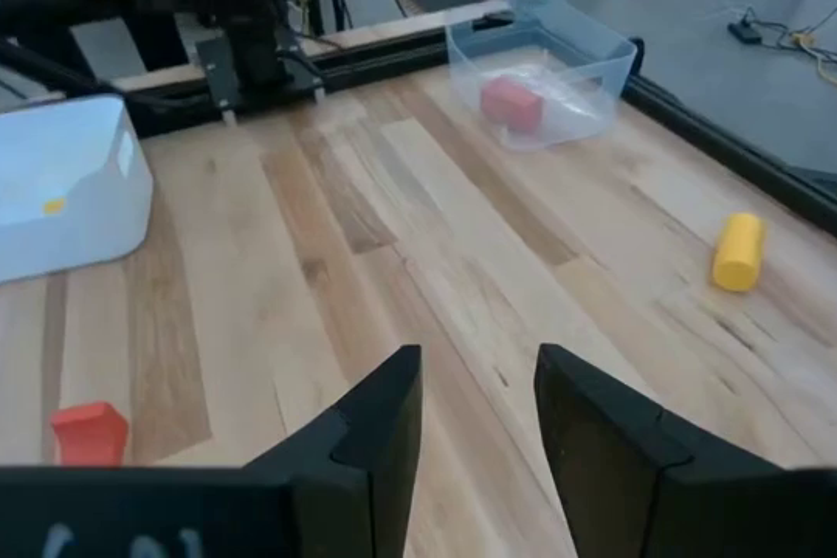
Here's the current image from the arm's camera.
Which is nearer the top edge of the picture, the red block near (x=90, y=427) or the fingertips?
the fingertips
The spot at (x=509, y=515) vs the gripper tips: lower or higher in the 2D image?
lower
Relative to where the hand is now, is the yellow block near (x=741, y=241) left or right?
right
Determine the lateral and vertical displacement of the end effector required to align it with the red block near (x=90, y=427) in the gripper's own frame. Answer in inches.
left: 8.3in, then down: 4.9in
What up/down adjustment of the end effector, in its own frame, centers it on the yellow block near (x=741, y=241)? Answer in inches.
down: 1.8in
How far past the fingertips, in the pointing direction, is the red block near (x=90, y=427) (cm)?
14.4cm
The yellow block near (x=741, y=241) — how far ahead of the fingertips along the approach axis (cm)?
26.2cm
